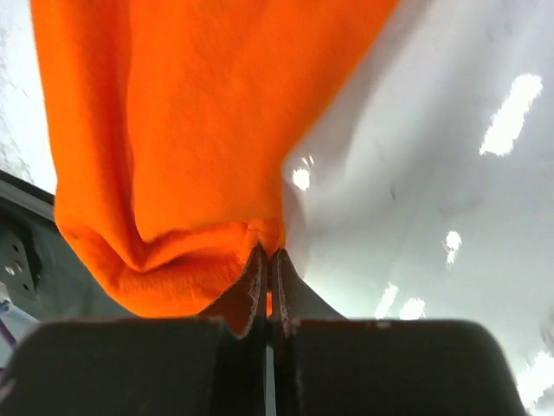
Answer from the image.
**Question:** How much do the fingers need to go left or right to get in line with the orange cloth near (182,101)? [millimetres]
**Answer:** 29 to the left

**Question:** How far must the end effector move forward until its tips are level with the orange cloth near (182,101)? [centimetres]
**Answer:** 1.8

